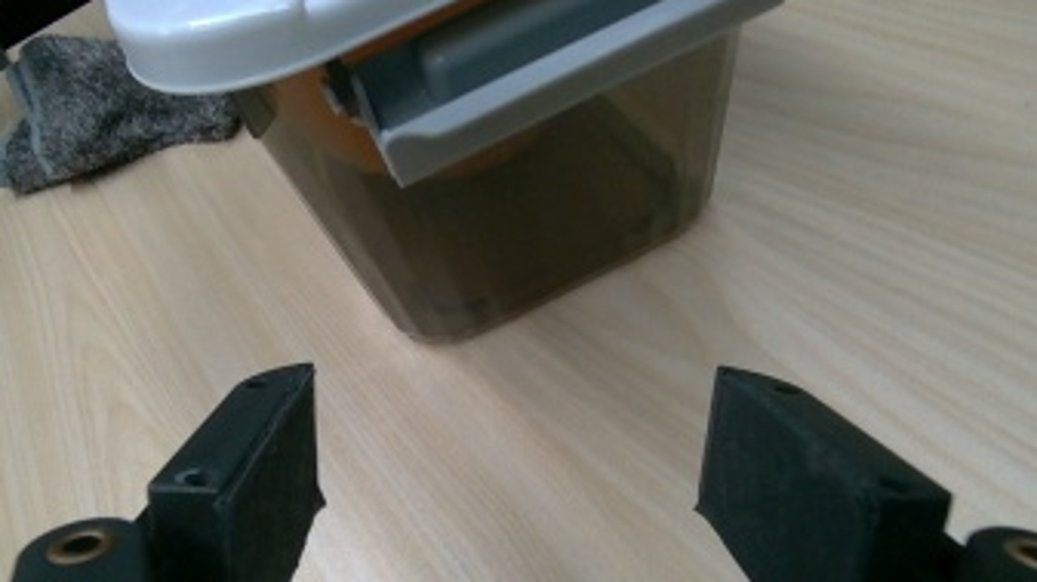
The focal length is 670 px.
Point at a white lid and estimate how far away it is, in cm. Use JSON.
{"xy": [207, 41], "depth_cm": 12.1}
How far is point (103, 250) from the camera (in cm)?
33.1
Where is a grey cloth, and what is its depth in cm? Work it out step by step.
Position in the image: (100, 121)
Endpoints: (88, 42), (120, 161)
Apparent size = √((120 − 88)² + (161 − 42)²) = 123 px
Physical size ≈ 6.3 cm
Distance from the camera = focal length × physical size / apparent size = 670 × 6.3 / 123 = 34.3 cm
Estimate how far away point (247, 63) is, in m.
0.123
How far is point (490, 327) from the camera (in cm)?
23.5
